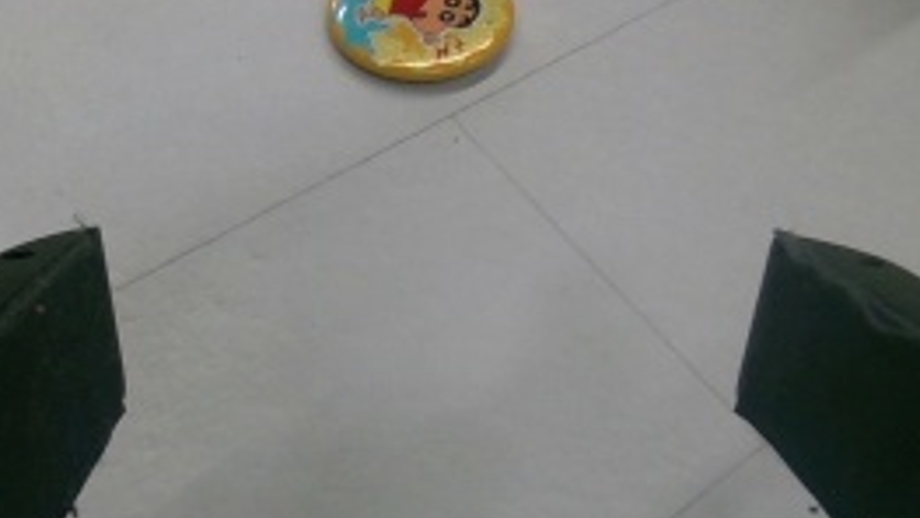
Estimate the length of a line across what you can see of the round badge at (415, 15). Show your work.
Actual size: about 4.2 cm
Opposite edges: (330, 15), (512, 15)
Size in the image = 512 - 330 = 182 px
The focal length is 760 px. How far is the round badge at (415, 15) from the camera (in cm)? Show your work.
Depth = focal length * actual size / size in the image = 760 * 4.2 / 182 = 17.5 cm
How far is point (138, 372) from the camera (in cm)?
13.8
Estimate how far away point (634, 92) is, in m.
0.172
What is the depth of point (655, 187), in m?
0.159
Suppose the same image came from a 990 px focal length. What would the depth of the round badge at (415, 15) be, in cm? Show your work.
Depth = focal length * actual size / size in the image = 990 * 4.2 / 182 = 22.8 cm
